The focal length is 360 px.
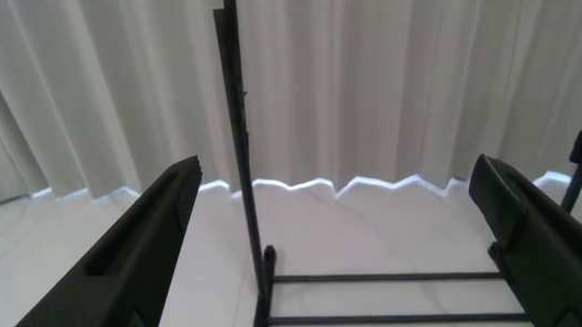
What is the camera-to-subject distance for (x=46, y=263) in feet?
3.799

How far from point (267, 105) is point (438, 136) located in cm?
65.7

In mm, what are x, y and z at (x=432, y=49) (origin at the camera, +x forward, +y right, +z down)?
(1204, 485, -390)

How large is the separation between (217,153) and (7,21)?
76.8 centimetres

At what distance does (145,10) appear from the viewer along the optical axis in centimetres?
117.0

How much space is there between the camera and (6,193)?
1442 millimetres

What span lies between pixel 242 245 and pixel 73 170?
0.778 metres

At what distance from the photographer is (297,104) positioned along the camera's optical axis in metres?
1.310

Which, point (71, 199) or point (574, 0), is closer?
point (574, 0)

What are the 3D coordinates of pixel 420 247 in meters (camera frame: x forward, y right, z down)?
(1.141, 0.427, 0.279)

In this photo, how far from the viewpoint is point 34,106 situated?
129.8 centimetres

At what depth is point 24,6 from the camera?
44.89 inches

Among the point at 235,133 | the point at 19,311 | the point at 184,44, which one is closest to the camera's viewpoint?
the point at 235,133

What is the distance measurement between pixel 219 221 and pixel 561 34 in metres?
1.319

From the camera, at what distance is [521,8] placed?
43.14 inches

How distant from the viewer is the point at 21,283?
1.088 meters

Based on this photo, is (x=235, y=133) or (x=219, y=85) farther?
(x=219, y=85)

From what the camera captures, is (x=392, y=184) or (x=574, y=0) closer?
(x=574, y=0)

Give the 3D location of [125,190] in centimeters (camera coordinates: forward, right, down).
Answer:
(147.7, -67.2, 11.3)

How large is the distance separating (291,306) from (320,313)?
84mm

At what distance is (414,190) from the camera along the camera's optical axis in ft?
4.593

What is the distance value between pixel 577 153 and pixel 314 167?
0.897 meters

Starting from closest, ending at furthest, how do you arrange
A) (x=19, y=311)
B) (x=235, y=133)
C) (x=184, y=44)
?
(x=235, y=133), (x=19, y=311), (x=184, y=44)
